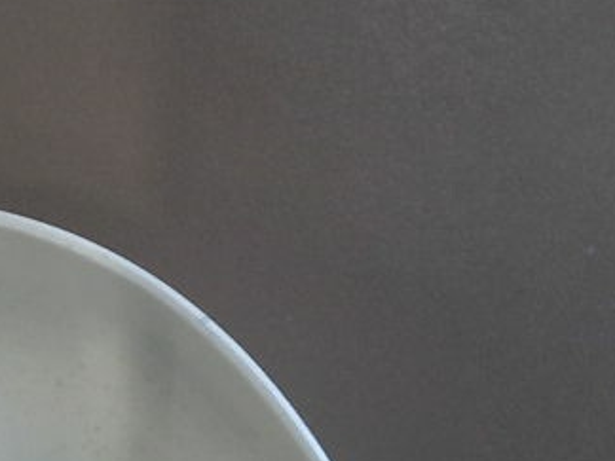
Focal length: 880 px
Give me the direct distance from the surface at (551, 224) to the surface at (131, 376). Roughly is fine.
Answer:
~4 in
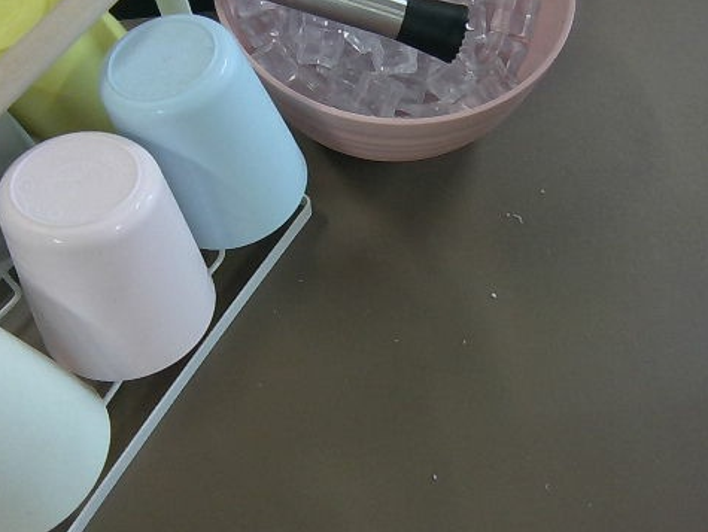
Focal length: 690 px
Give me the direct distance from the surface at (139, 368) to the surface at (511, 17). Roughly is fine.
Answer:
~11 in
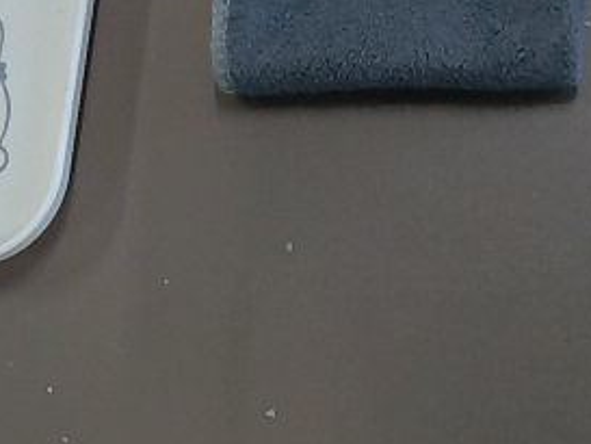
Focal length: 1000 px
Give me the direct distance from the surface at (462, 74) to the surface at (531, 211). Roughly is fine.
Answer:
~2 in
